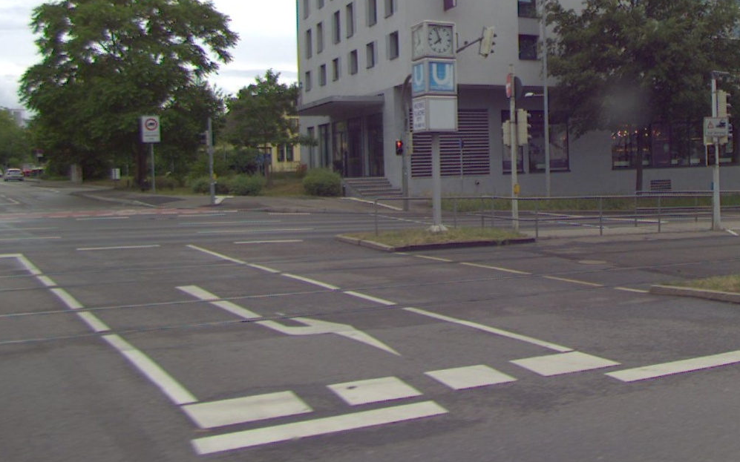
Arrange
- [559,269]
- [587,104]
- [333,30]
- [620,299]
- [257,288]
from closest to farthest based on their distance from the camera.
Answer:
[620,299] → [257,288] → [559,269] → [587,104] → [333,30]

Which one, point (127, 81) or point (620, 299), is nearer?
point (620, 299)

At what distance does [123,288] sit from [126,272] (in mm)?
1737

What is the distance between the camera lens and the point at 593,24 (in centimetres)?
3237

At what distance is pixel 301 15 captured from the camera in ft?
175

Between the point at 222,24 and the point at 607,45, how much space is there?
26.3m

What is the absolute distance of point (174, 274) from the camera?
11.4 m

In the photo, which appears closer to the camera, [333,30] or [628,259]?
[628,259]

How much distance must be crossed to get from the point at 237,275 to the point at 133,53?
33.4m

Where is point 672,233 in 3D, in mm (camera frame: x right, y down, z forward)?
(7107, 99, 16418)

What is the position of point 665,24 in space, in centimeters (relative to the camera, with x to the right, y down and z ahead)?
(1361, -916, 3170)

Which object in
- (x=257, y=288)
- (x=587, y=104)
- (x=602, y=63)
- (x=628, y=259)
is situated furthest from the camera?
(x=602, y=63)

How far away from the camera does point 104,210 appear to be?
26.6 m

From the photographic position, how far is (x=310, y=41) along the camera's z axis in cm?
5171

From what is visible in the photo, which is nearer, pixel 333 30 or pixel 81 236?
pixel 81 236

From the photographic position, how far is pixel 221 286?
9.90 meters

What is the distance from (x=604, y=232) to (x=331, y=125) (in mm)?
34030

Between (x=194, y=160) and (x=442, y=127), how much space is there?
25970 millimetres

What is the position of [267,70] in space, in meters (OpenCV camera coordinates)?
(-5.19, -8.02, 38.50)

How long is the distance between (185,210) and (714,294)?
20.4 meters

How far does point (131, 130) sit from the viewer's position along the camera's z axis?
44.0m

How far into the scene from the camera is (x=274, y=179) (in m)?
40.0

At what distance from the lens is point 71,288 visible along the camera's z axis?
10143mm
